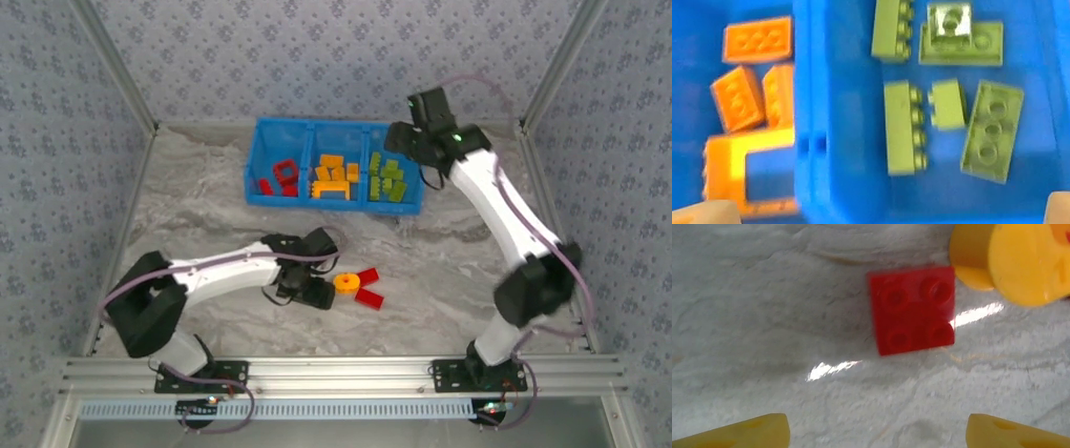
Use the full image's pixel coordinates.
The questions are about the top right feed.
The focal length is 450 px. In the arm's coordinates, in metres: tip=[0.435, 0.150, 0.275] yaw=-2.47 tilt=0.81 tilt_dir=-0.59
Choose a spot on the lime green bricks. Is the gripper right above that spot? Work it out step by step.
Lime green bricks: at (992, 130)
Going straight down, the gripper lands at: (1002, 200)
Error right in the picture ≈ 0.000 m
Error up in the picture ≈ 0.048 m
Picture right, in the arm's axes = (cos(yaw), sin(yaw)) = (cos(-2.47), sin(-2.47)) = (-0.783, -0.622)
Picture up, in the arm's axes = (-sin(yaw), cos(yaw)) = (0.622, -0.783)
Move = error right · picture right + error up · picture up = 0.000 · (-0.783, -0.622) + 0.048 · (0.622, -0.783) = (0.030, -0.038) m
Goal = tip + move = (0.435, 0.150) + (0.030, -0.038) = (0.465, 0.112) m
Length of the move = √(0.030² + (-0.038)²) = 0.048 m
Lined up (within 0.02 m)? 0.048 ≥ 0.02, so no
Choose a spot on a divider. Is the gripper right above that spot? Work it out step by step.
Divider: at (804, 58)
Going straight down, the gripper lands at: (1002, 200)
Error right in the picture ≈ -0.100 m
Error up in the picture ≈ 0.086 m
Picture right, in the arm's axes = (cos(yaw), sin(yaw)) = (cos(-2.47), sin(-2.47)) = (-0.783, -0.622)
Picture up, in the arm's axes = (-sin(yaw), cos(yaw)) = (0.622, -0.783)
Move = error right · picture right + error up · picture up = -0.100 · (-0.783, -0.622) + 0.086 · (0.622, -0.783) = (0.132, -0.005) m
Goal = tip + move = (0.435, 0.150) + (0.132, -0.005) = (0.567, 0.145) m
Length of the move = √(0.132² + (-0.005)²) = 0.132 m
Lined up (within 0.02 m)? 0.132 ≥ 0.02, so no
